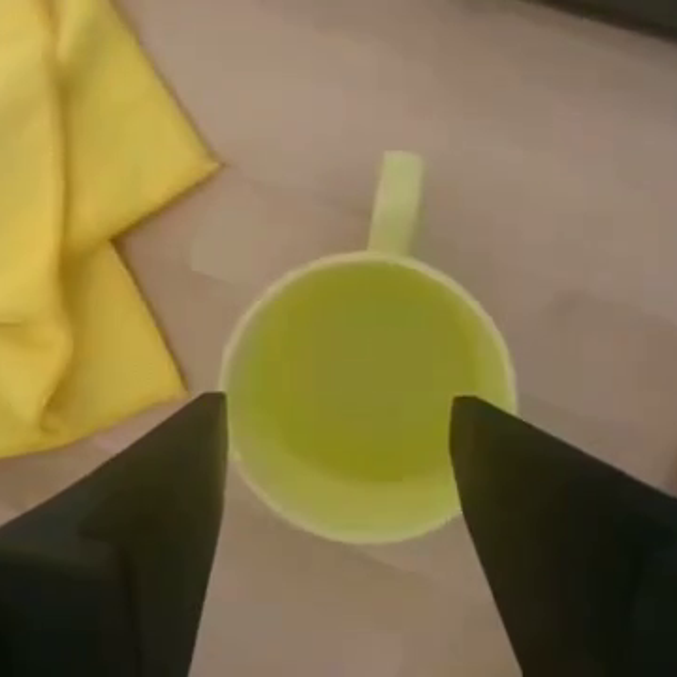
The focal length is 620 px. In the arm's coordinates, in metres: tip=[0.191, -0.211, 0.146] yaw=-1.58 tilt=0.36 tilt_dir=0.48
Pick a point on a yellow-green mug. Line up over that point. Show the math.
Yellow-green mug: pixel (316, 377)
Going straight down, the gripper lands at: (361, 378)
Gap right in the picture ≈ -0.016 m
Gap up in the picture ≈ 0.000 m
Picture right, in the arm's axes = (cos(yaw), sin(yaw)) = (cos(-1.58), sin(-1.58)) = (-0.009, -1.000)
Picture up, in the arm's axes = (-sin(yaw), cos(yaw)) = (1.000, -0.009)
Move = gap right * picture right + gap up * picture up = -0.016 * (-0.009, -1.000) + 0.000 * (1.000, -0.009) = (0.000, 0.016) m
Target = tip + move = (0.191, -0.211) + (0.000, 0.016) = (0.191, -0.195) m
Length of the move = sqrt(0.000^2 + 0.016^2) = 0.016 m
Already lined up (within 0.02 m)? 0.016 < 0.02, so yes
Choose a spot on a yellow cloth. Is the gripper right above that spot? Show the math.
Yellow cloth: pixel (0, 143)
Going straight down, the gripper lands at: (361, 378)
Gap right in the picture ≈ -0.157 m
Gap up in the picture ≈ 0.095 m
Picture right, in the arm's axes = (cos(yaw), sin(yaw)) = (cos(-1.58), sin(-1.58)) = (-0.009, -1.000)
Picture up, in the arm's axes = (-sin(yaw), cos(yaw)) = (1.000, -0.009)
Move = gap right * picture right + gap up * picture up = -0.157 * (-0.009, -1.000) + 0.095 * (1.000, -0.009) = (0.096, 0.156) m
Target = tip + move = (0.191, -0.211) + (0.096, 0.156) = (0.287, -0.055) m
Length of the move = sqrt(0.096^2 + 0.156^2) = 0.183 m
Lined up (within 0.02 m)? 0.183 >= 0.02, so no
